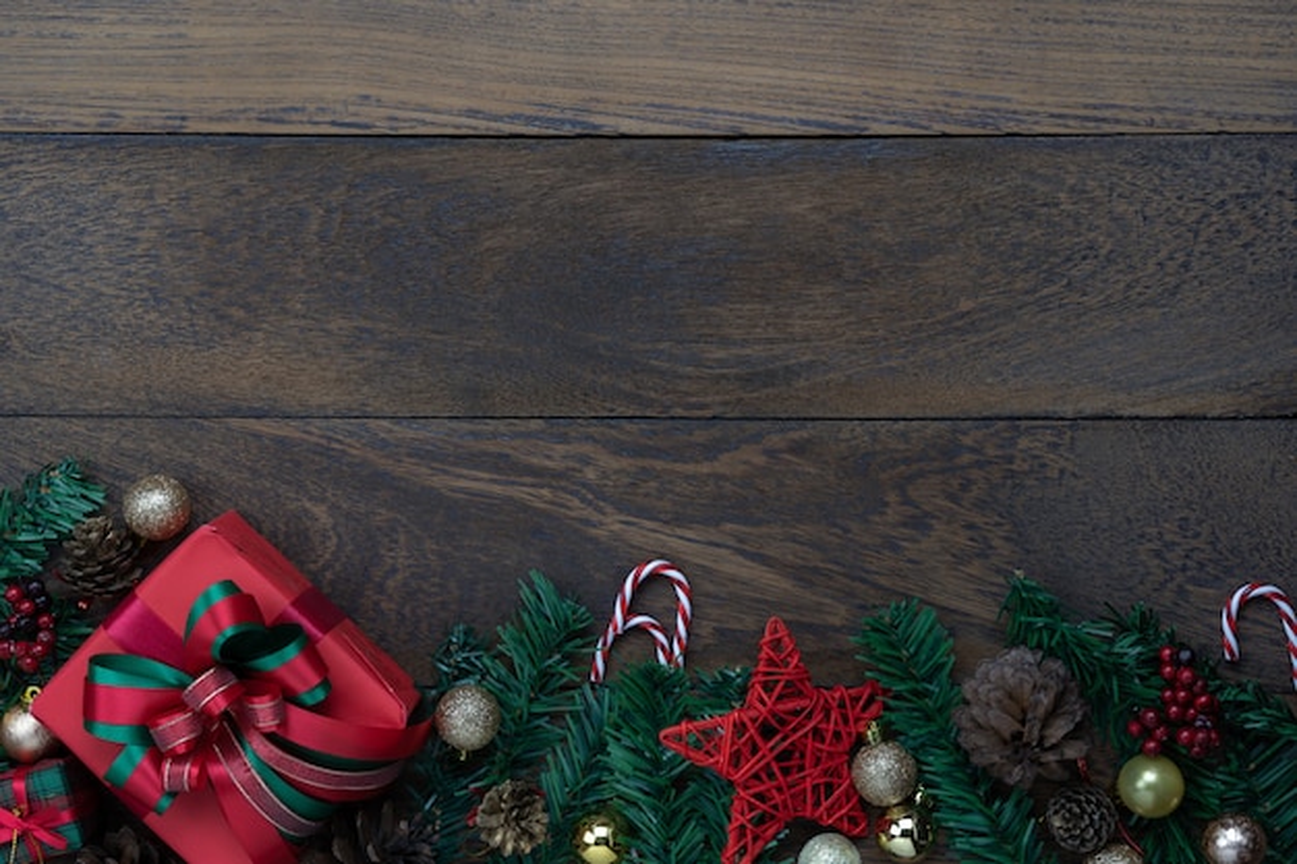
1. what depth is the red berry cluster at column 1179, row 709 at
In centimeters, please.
93.3 cm
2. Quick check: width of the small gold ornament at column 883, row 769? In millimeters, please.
30 mm
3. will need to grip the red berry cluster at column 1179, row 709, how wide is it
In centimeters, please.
4.4 cm
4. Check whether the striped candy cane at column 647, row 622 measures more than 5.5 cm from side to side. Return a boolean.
false
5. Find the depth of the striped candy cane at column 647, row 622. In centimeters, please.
97.0 cm
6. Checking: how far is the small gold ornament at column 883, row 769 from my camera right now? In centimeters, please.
93.9 cm
